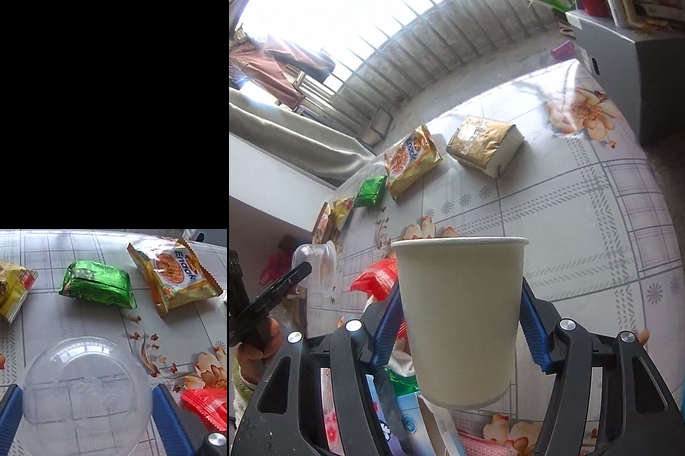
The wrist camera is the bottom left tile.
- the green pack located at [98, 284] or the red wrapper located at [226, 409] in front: red wrapper
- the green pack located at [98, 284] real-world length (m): 0.071
